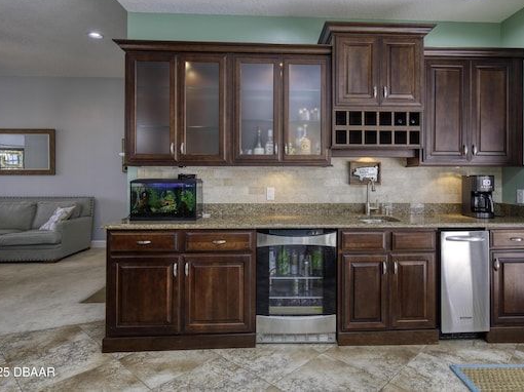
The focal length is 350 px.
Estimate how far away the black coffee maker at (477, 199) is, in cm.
311.5
